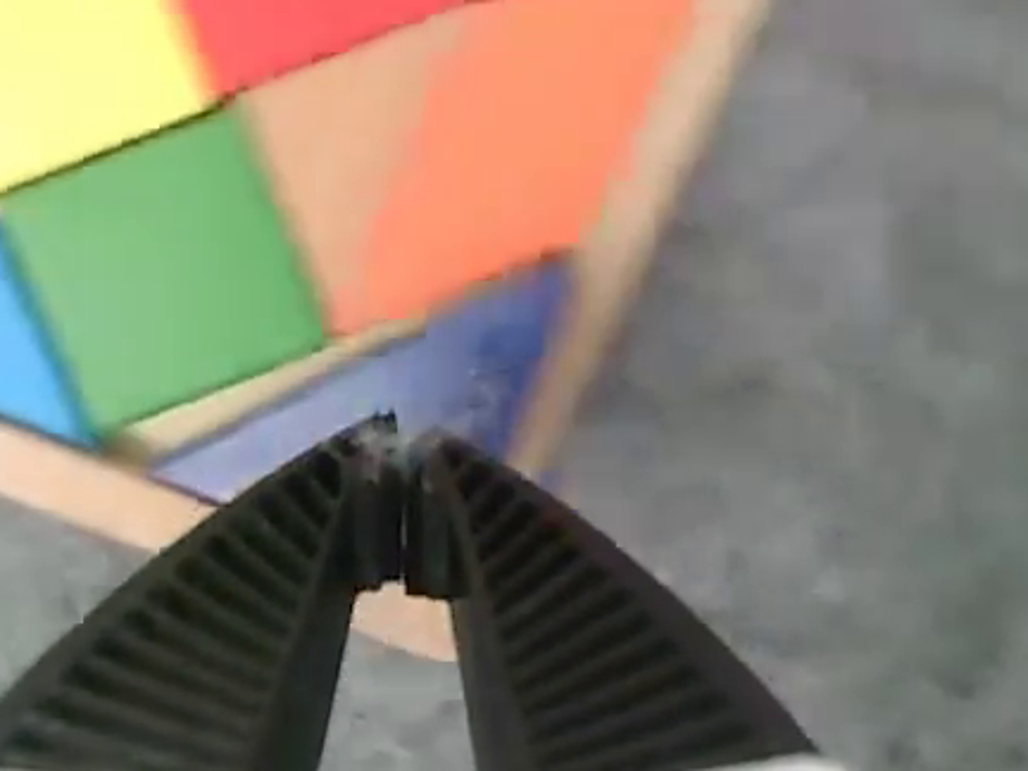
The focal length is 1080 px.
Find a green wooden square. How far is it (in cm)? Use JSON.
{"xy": [155, 255], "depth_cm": 14.7}
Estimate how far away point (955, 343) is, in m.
0.163
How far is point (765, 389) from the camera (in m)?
0.164
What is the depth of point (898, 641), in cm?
16.8
